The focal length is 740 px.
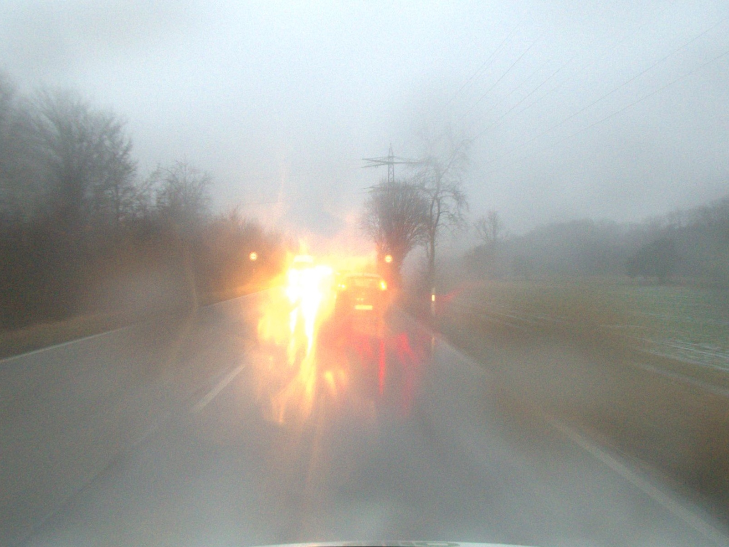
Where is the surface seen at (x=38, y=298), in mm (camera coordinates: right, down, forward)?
(-10437, 756, 23559)

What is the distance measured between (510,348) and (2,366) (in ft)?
28.5

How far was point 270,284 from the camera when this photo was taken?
57.4 m

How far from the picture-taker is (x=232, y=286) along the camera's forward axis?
56.9m

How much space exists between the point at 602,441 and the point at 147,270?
19.9 m

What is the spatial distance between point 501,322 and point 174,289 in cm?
1149

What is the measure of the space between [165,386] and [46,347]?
5606mm

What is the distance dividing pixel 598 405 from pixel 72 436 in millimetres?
5695

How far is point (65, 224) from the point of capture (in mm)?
27320

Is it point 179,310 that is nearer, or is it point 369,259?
point 179,310

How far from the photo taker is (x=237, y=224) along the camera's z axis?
187 ft

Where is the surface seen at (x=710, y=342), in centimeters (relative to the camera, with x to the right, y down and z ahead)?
(1502, 285, 3197)

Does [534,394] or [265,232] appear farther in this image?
[265,232]

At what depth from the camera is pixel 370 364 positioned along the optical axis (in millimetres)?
20341

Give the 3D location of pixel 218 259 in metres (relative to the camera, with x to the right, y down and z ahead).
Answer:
(-11.32, -1.03, 56.89)

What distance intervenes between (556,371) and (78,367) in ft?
24.2

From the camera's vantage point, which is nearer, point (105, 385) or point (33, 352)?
point (105, 385)

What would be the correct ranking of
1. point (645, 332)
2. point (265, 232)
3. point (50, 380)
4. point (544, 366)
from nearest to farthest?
1. point (50, 380)
2. point (544, 366)
3. point (645, 332)
4. point (265, 232)

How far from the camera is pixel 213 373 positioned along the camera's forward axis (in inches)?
442

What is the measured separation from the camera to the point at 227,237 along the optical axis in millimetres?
56865

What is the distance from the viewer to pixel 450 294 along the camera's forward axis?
80.6ft

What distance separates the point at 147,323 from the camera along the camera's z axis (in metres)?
20.4

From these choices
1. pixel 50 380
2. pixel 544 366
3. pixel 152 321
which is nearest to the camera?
pixel 50 380
